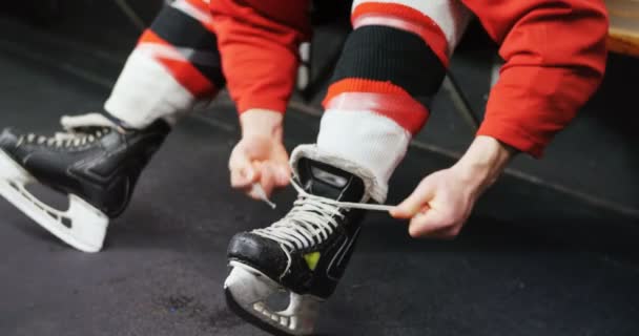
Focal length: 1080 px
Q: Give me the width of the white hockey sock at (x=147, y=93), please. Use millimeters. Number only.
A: 143
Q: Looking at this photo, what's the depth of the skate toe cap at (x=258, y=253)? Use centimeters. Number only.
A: 145.0
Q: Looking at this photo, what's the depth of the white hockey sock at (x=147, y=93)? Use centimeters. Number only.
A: 185.9
